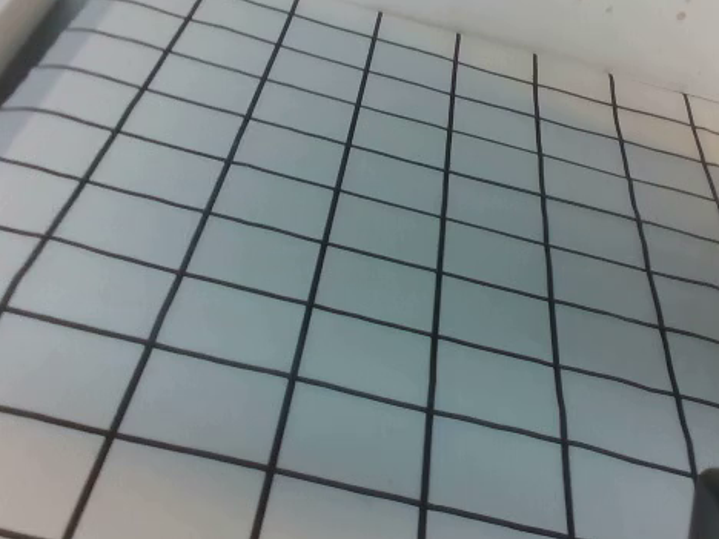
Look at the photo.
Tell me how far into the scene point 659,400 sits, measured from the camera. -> 13.9 in
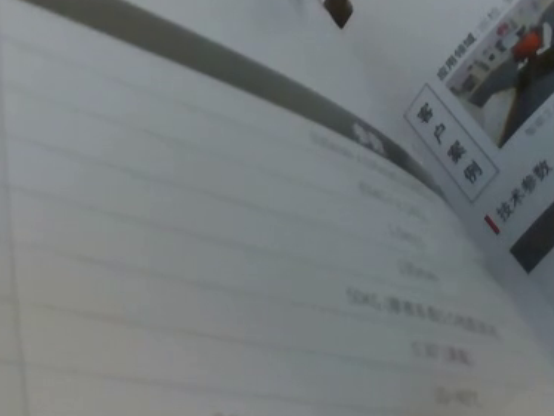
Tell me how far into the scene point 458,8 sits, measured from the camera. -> 9.3 in
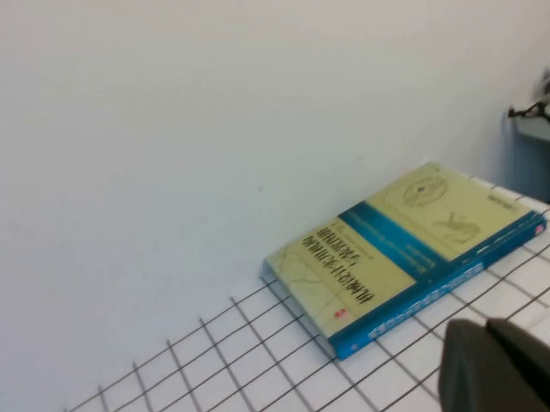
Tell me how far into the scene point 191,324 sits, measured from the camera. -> 26.2 in
